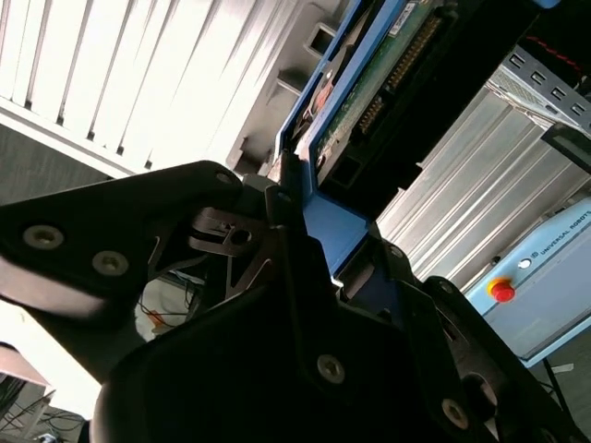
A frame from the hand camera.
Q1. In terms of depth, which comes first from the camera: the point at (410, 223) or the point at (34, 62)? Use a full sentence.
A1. Measured from the camera, the closer of the point at (410, 223) and the point at (34, 62) is the point at (34, 62).

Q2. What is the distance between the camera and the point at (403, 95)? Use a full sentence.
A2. Relative to the camera, the point at (403, 95) sits at a depth of 0.112 m.

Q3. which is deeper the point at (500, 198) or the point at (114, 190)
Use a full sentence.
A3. Given the point at (500, 198) and the point at (114, 190), the farther one from the lens is the point at (500, 198).

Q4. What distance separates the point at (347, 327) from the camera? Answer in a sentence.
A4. The distance from the camera to the point at (347, 327) comes out to 0.081 m.

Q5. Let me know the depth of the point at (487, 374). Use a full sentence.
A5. The range from the camera to the point at (487, 374) is 0.097 m.

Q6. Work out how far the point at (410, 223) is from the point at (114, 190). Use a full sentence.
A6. Measured in 3D, the distance from the point at (410, 223) to the point at (114, 190) is 0.491 m.

